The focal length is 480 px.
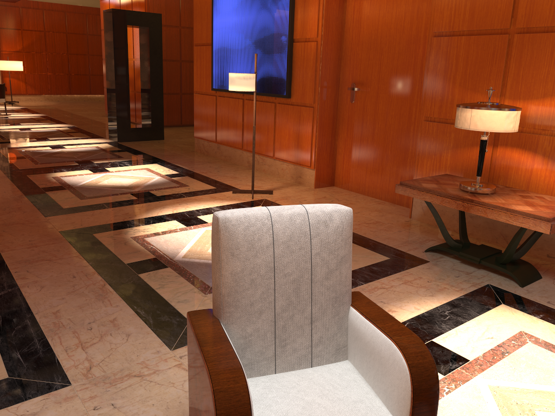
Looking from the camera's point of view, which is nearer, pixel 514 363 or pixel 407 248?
pixel 514 363

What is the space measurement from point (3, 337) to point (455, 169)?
3.87 meters

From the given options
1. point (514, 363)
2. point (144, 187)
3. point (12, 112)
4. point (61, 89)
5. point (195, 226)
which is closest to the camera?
point (514, 363)

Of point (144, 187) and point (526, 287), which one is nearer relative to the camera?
point (526, 287)

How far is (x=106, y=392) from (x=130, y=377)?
14 cm

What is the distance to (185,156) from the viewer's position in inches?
323

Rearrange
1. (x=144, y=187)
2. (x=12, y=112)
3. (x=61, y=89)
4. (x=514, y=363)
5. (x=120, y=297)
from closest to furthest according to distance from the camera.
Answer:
(x=514, y=363)
(x=120, y=297)
(x=144, y=187)
(x=12, y=112)
(x=61, y=89)

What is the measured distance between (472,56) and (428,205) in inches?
57.4

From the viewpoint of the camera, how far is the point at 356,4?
5.77 metres

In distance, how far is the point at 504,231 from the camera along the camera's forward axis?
169 inches

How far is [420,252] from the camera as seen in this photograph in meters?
4.14

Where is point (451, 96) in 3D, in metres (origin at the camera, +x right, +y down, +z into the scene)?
(1.63, -0.87, 4.52)

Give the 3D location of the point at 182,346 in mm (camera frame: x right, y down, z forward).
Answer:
(-512, 853, 2599)

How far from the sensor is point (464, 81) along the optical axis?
4.39m

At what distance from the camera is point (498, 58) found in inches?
162

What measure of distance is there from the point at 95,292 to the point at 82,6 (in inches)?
750

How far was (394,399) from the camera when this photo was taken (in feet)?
5.23

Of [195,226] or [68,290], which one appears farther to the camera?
[195,226]

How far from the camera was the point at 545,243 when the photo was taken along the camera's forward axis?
4.03m

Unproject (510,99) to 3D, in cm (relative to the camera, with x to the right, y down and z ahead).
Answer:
(198, -75, 408)

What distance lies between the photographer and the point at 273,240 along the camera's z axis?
1.74m

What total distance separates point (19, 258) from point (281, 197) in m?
2.93

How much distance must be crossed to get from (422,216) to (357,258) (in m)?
1.37
